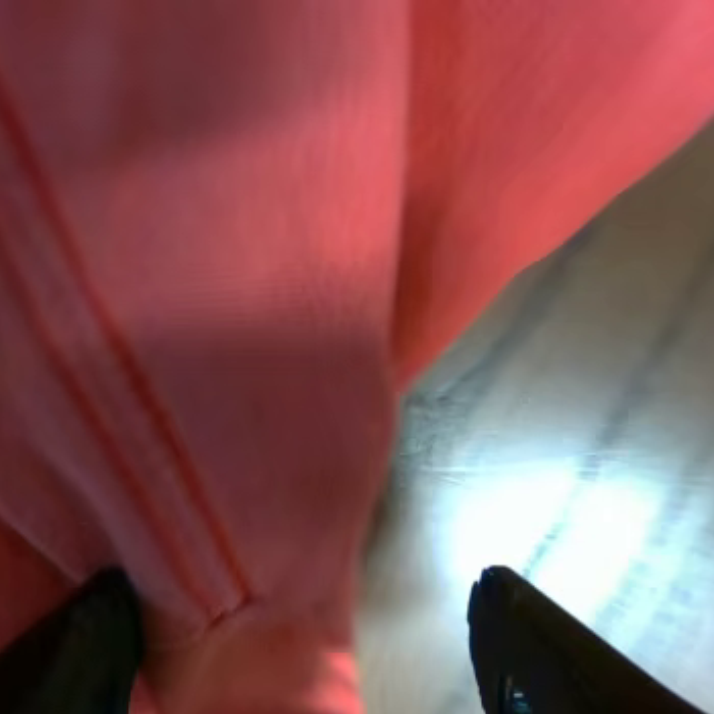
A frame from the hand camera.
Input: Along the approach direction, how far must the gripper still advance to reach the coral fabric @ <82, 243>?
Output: 19 millimetres
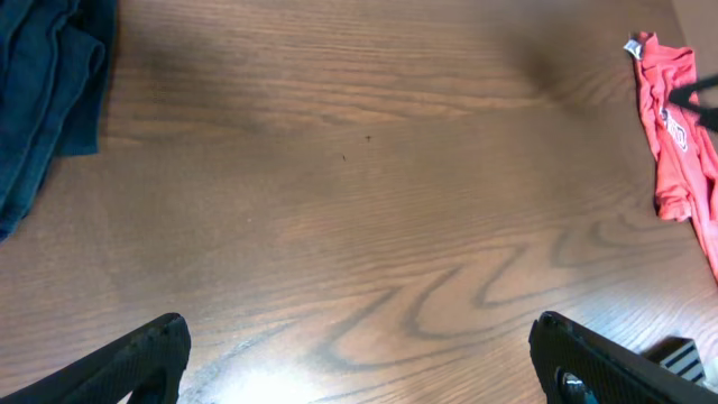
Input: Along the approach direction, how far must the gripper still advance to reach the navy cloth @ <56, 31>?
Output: 197 millimetres
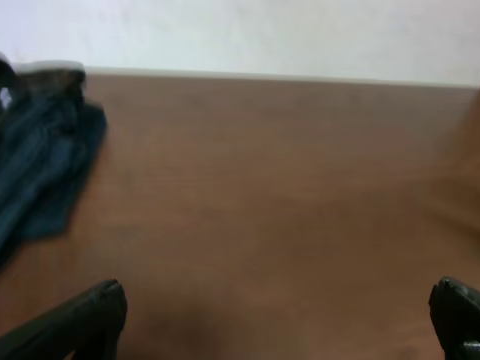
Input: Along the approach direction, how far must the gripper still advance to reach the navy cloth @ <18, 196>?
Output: 128 millimetres
